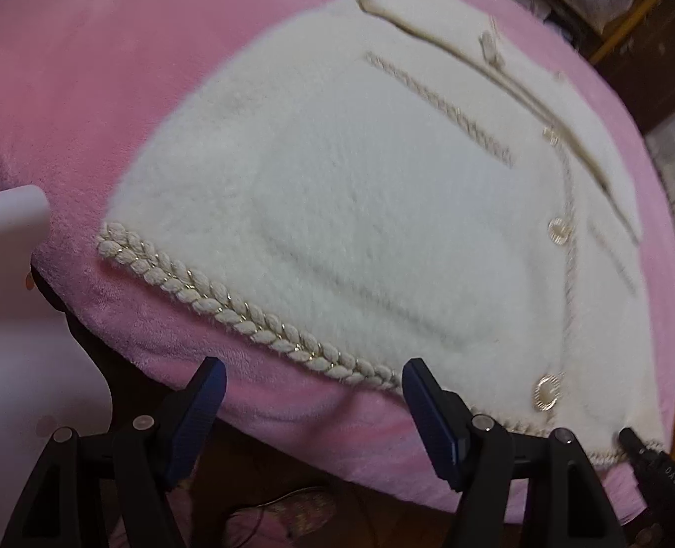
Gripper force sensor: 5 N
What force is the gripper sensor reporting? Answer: 5 N
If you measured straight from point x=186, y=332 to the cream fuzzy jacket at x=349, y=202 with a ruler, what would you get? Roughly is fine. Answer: 116 mm
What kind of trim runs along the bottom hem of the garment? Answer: It is a thick cream braid with shiny gold strands woven through it.
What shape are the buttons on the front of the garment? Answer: They are round.
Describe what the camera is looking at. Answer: A cream, fuzzy garment with buttons and braided trim is laid out on a soft pink covering. Dark gripper fingers reach in from the bottom of the view, and a plain white surface shows at the left edge. Below the pink covering, the floor area is dark.
